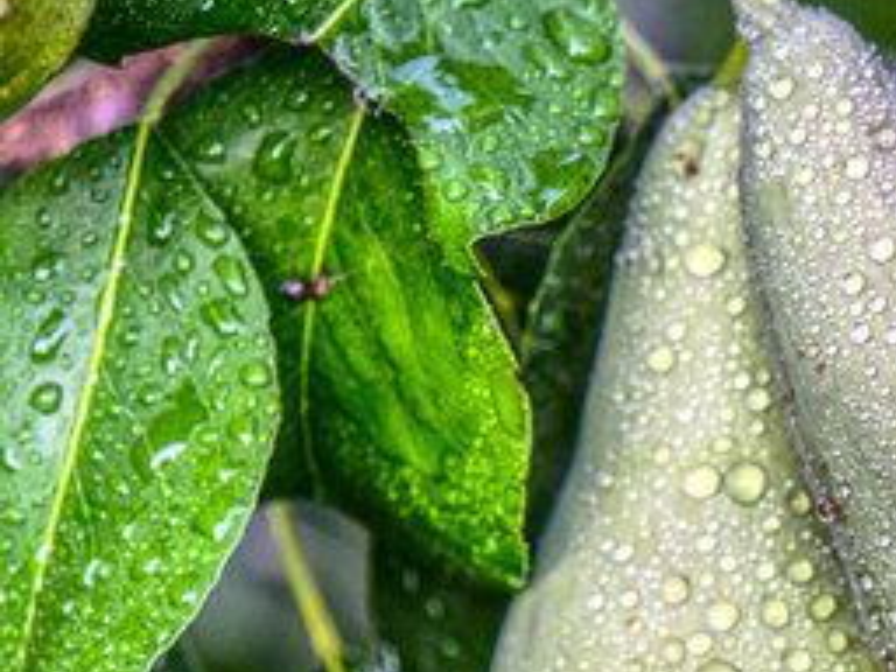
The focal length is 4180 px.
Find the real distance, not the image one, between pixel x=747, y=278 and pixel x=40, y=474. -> ~7.4 cm
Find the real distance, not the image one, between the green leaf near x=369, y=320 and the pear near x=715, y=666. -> ~5.1 cm
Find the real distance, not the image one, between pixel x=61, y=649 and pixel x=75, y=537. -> ~1.1 cm
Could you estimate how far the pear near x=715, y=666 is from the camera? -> ~42.0 cm
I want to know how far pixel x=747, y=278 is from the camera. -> ~42.6 cm
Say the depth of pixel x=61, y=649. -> ~40.9 cm
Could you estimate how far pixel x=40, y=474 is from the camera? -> ~41.2 cm
